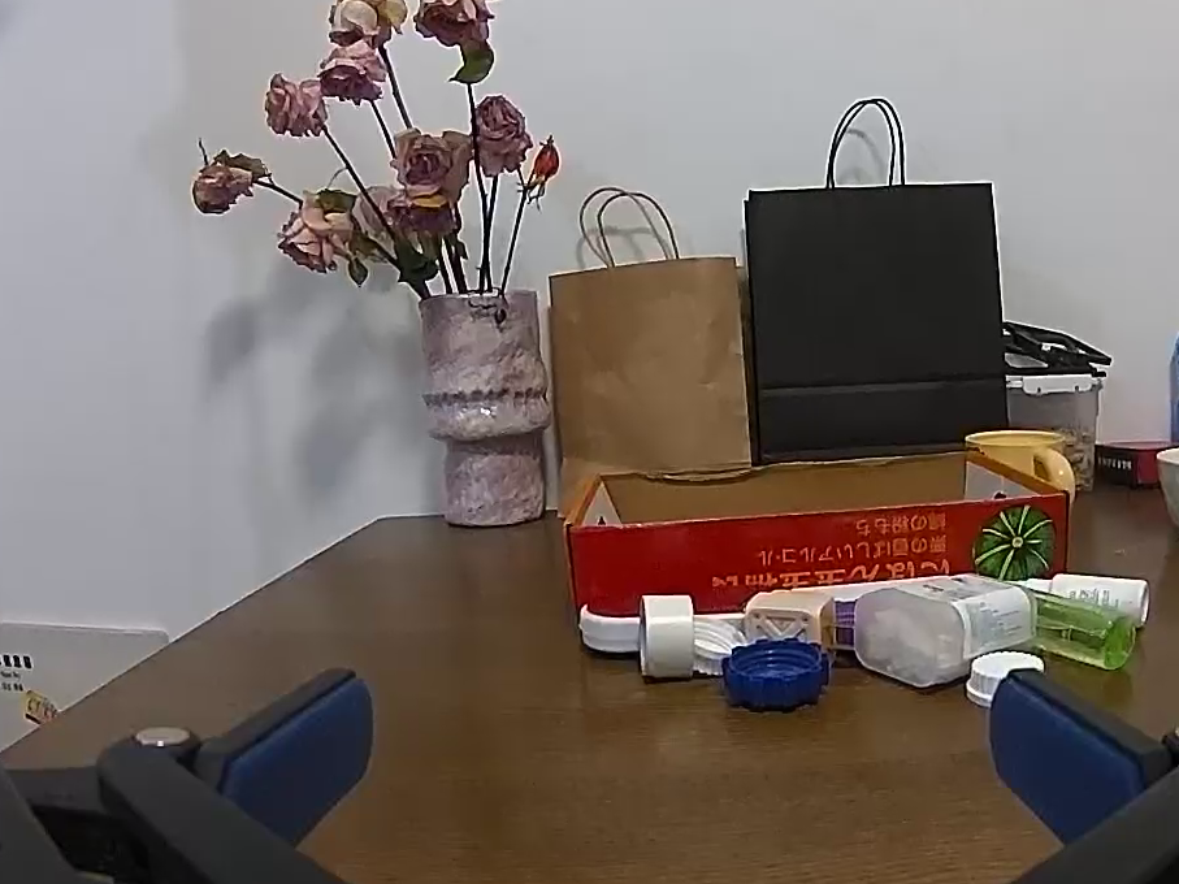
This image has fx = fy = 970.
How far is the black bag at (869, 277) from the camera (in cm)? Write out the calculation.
Actual size ≈ 25.4 cm
Edge pixels: (749, 285), (998, 270)
Size in the image = √((998 − 749)² + (285 − 270)²) = 249 px
Depth = focal length × actual size / size in the image = 970 × 25.4 / 249 = 98.9 cm
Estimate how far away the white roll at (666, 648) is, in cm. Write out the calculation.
Actual size ≈ 4.5 cm
Edge pixels: (666, 596), (666, 677)
Size in the image = 677 − 596 = 81 px
Depth = focal length × actual size / size in the image = 970 × 4.5 / 81 = 53.9 cm
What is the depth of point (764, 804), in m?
0.377
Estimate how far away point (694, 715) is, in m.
0.475
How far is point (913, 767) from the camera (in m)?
0.395
